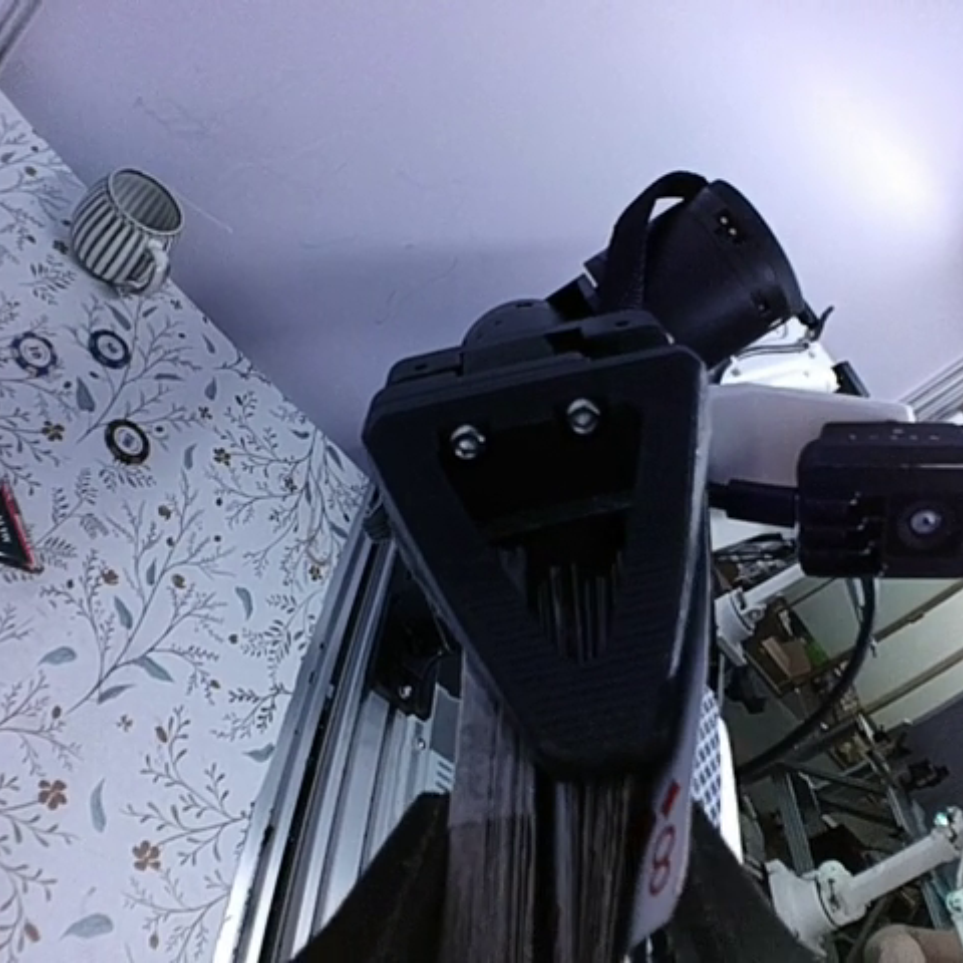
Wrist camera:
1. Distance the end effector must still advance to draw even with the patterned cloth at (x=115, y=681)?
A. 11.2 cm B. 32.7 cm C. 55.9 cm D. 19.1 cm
D.
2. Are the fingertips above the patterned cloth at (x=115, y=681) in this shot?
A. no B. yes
A.
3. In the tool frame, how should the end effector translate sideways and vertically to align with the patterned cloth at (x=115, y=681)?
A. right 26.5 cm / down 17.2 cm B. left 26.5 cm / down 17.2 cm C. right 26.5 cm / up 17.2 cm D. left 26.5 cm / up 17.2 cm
B.
